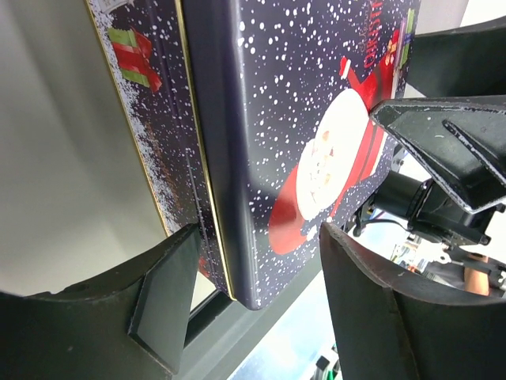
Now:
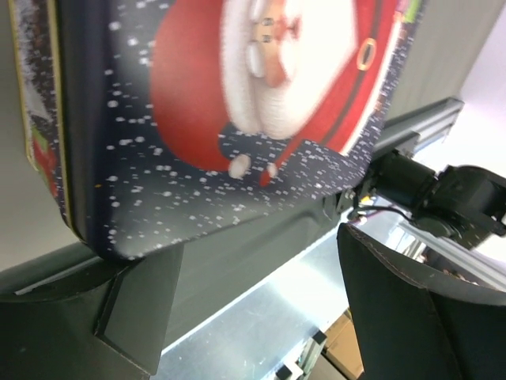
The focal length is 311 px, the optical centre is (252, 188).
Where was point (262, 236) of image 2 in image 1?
hidden
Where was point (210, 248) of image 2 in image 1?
hidden
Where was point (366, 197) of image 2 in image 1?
[368, 212]
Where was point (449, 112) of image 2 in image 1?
hidden
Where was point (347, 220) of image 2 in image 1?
[355, 232]
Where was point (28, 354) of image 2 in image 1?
on the gripper
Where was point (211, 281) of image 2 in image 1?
[254, 321]
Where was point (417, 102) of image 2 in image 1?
hidden
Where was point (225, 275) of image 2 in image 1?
[263, 313]
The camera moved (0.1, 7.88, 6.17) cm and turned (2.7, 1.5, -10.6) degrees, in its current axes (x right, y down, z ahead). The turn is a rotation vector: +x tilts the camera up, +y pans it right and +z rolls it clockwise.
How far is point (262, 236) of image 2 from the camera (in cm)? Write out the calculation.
In image 1: hidden, so can't triangulate
Estimated depth ≈ 29.8 cm
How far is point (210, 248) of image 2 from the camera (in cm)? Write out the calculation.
In image 1: hidden, so can't triangulate
Estimated depth ≈ 25.0 cm
